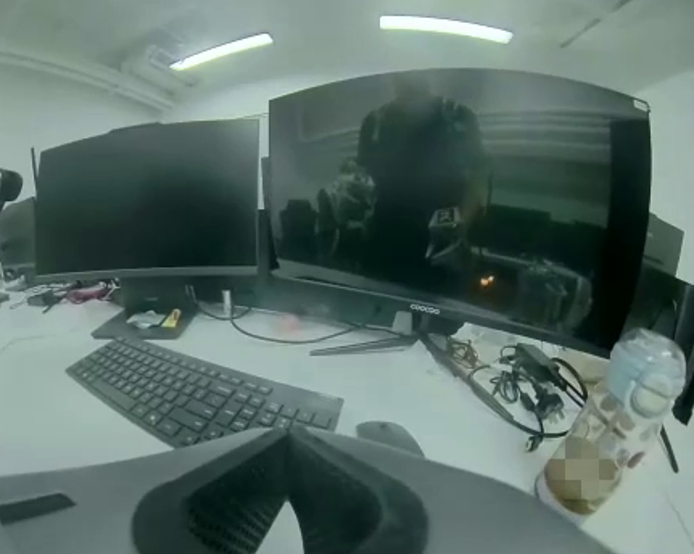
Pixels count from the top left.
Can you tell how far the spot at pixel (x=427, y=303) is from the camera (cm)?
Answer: 37.9
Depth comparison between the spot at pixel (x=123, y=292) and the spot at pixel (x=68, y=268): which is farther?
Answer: spot at pixel (x=123, y=292)
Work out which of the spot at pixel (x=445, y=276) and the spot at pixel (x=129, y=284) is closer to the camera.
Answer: spot at pixel (x=445, y=276)
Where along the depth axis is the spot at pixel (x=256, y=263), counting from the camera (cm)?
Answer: 45.5
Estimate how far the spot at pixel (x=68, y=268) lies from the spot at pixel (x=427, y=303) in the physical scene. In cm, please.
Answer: 71.2
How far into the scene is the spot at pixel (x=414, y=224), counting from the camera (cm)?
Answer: 36.6
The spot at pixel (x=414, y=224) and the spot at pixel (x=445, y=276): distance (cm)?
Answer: 8.7
